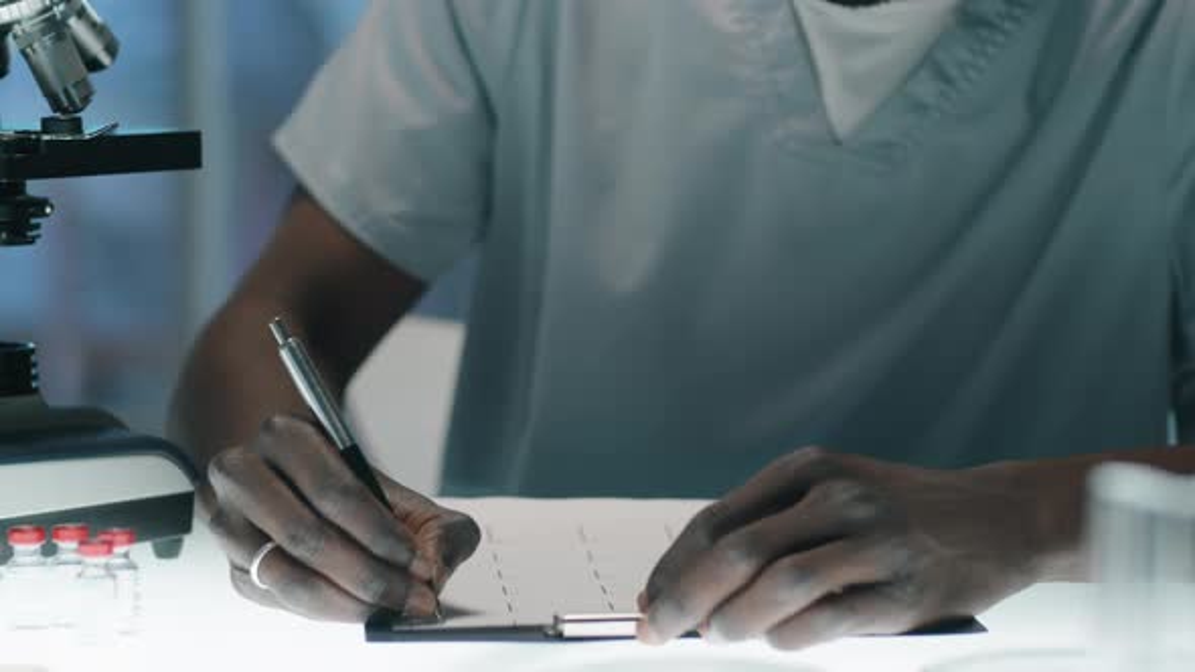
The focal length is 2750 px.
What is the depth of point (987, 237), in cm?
135.7
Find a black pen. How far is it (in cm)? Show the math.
Pixel: (331, 420)
Edges: (278, 318), (436, 622)
Apparent size = √((436 − 278)² + (622 − 318)²) = 343 px
Actual size ≈ 12.9 cm
Depth = focal length × actual size / apparent size = 2750 × 12.9 / 343 = 103.4 cm
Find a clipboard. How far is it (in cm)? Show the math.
Pixel: (560, 571)
Edges: (365, 626), (973, 620)
Apparent size = √((973 − 365)² + (626 − 620)²) = 608 px
Actual size ≈ 23.4 cm
Depth = focal length × actual size / apparent size = 2750 × 23.4 / 608 = 105.8 cm
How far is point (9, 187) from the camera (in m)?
1.10
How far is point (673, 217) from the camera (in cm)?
137.2
